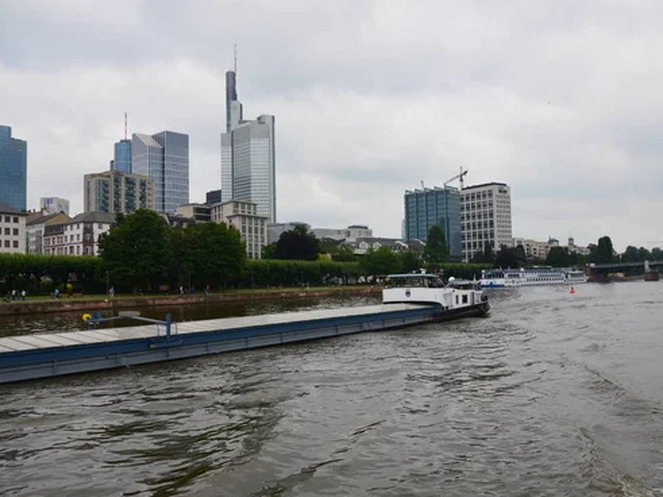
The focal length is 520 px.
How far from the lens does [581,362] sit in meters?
27.2

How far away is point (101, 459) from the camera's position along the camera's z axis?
1370cm

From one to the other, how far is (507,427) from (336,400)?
6.26m

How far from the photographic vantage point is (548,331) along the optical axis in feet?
138

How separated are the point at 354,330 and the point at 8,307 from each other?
4850cm

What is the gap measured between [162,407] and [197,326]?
13943 mm

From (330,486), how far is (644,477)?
727cm

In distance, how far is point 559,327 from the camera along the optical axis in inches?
1777

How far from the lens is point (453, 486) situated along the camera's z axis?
1171cm

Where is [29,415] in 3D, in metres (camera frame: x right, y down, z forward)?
(-10.41, 5.76, 18.18)

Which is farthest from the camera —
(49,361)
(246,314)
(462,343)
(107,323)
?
(246,314)

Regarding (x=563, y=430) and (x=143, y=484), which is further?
(x=563, y=430)

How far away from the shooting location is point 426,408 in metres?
18.3

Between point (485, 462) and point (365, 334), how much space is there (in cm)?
2713

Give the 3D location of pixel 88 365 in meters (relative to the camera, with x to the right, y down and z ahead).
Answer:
(-11.23, 5.42, 24.37)

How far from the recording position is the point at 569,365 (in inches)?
1039

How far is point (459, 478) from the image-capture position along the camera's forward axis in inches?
479

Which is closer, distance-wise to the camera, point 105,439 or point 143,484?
point 143,484

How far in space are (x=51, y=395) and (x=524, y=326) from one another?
1515 inches

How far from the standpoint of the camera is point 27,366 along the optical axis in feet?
74.0

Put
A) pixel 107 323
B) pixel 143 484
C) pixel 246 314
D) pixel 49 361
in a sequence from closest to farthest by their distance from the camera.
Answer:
pixel 143 484, pixel 49 361, pixel 107 323, pixel 246 314

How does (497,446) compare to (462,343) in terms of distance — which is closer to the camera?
(497,446)

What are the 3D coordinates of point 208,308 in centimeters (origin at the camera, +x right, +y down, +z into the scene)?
(-1774, 875, 7597)
